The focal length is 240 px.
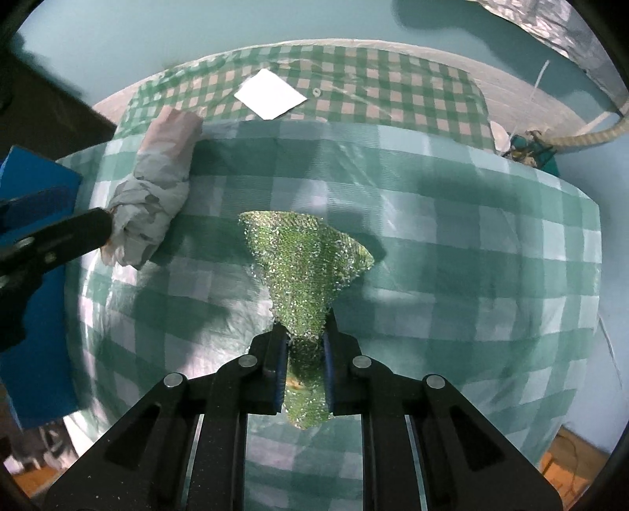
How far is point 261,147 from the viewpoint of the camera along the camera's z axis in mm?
153

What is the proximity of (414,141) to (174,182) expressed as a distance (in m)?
0.159

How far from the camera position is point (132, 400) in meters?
0.150

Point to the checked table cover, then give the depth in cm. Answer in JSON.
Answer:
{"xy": [452, 243], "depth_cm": 13.0}

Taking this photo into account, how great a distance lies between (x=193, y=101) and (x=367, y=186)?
2.384 feet

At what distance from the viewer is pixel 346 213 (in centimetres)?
14.1

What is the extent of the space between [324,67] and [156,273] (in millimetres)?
633

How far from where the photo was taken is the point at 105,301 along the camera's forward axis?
162 millimetres

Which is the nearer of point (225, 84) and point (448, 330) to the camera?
point (448, 330)

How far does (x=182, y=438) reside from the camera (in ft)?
0.150

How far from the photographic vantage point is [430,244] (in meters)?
0.132

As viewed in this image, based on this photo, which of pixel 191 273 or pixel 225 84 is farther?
pixel 225 84

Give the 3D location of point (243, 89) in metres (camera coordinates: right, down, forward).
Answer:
(-0.168, -0.455, 0.542)

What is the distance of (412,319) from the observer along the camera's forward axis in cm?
12.9

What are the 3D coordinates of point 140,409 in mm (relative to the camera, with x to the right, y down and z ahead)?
(-47, 45, 47)

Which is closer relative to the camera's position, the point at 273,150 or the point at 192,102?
the point at 273,150

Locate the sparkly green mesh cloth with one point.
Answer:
(305, 259)

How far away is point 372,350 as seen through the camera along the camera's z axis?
131 millimetres

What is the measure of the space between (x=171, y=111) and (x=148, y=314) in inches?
5.92
